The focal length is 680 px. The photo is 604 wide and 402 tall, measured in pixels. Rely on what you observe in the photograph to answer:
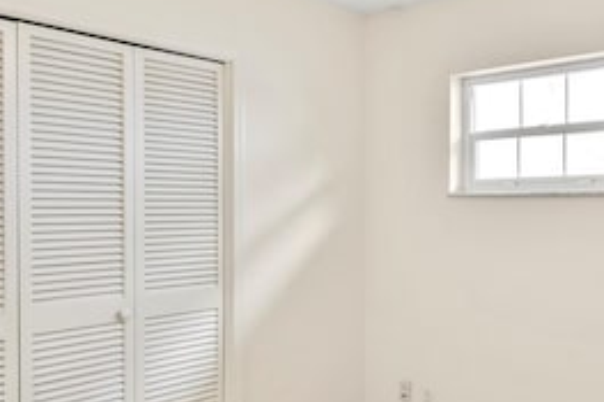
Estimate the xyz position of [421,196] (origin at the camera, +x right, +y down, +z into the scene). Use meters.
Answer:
(0.67, -0.02, 3.66)

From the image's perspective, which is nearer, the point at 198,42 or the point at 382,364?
the point at 198,42

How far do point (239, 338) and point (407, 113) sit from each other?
1.51 m

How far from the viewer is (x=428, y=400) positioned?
3592mm

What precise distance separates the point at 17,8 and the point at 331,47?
1.64 meters

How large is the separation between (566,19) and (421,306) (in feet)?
5.41

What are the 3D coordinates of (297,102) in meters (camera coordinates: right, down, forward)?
(0.00, -0.50, 3.59)

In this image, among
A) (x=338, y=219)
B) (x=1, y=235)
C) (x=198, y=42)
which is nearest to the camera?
(x=1, y=235)

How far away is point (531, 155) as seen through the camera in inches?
129

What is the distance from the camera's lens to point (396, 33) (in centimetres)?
381

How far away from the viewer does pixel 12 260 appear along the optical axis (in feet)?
8.66

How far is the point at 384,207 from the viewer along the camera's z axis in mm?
3847

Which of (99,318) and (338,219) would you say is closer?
(99,318)

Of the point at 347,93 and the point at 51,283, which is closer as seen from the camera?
the point at 51,283

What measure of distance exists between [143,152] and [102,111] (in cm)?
23

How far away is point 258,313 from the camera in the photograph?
3.39m

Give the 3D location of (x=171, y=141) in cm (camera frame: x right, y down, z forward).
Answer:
(-55, -25, 311)

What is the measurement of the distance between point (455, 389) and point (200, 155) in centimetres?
176

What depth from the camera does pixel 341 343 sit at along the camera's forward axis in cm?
380

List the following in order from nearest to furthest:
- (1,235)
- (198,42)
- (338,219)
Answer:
(1,235) → (198,42) → (338,219)

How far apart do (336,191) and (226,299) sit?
2.98ft

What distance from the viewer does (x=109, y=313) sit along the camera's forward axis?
113 inches

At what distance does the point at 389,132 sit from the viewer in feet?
12.6
